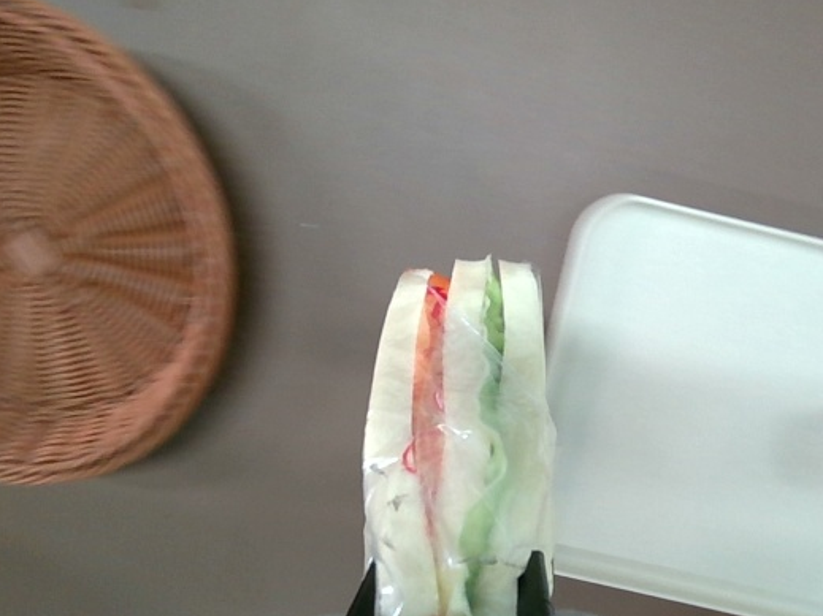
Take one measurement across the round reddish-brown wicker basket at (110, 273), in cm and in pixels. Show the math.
Actual size ≈ 24.9 cm
Edges: (110, 45), (110, 469)
Size in the image = 469 - 45 = 424 px
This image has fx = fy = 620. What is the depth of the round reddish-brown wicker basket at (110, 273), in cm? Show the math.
Depth = focal length × actual size / size in the image = 620 × 24.9 / 424 = 36.4 cm
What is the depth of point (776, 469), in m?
0.421
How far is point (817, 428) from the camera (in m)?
0.414
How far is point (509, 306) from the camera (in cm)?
19.6
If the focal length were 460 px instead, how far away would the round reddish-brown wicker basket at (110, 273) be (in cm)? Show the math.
Depth = focal length × actual size / size in the image = 460 × 24.9 / 424 = 27.0 cm
